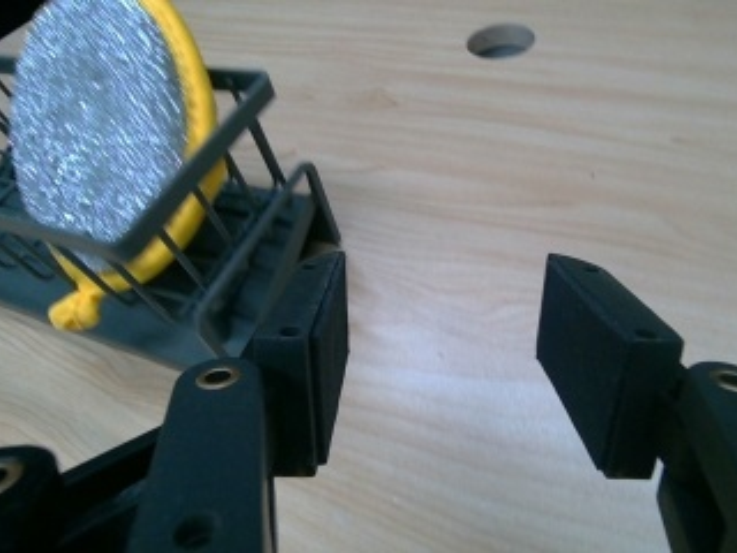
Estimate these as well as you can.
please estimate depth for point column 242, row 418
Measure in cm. 6.2 cm
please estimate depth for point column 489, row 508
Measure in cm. 18.1 cm
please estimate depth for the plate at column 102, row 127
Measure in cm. 19.7 cm
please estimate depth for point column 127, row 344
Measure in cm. 24.6 cm
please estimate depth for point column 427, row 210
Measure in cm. 27.6 cm
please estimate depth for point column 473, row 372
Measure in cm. 21.3 cm
